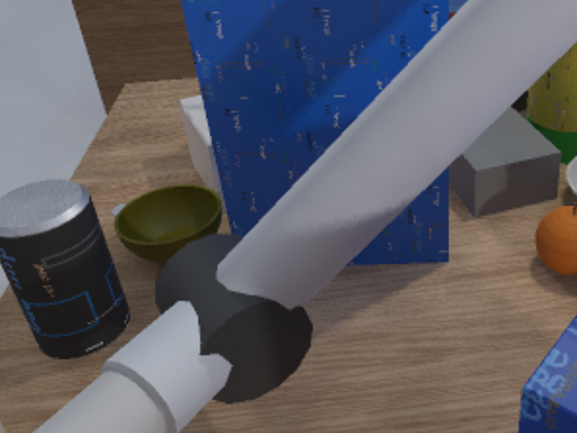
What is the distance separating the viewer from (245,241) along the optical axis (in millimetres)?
374

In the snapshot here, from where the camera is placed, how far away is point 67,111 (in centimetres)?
241.8

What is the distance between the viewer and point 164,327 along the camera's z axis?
366mm

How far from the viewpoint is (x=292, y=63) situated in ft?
1.541

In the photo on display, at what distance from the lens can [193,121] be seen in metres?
0.664
